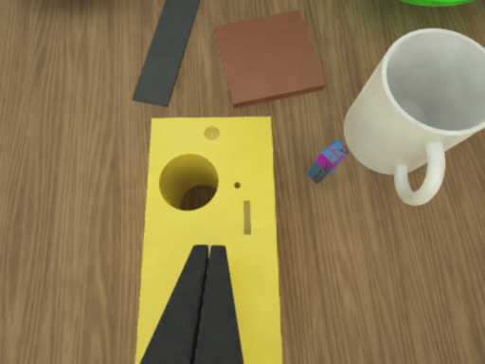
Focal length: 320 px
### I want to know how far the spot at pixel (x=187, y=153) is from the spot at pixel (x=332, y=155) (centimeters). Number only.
10

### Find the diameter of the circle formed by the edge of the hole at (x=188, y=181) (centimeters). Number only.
4

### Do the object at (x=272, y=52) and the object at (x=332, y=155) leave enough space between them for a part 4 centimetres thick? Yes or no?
yes

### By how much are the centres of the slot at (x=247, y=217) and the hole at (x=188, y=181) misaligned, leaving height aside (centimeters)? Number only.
4

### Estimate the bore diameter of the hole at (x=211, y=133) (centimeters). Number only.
1

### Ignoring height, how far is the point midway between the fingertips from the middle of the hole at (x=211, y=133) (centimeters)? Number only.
8

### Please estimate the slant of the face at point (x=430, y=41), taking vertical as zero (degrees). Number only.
0

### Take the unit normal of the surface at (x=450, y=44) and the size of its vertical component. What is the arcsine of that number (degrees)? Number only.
0

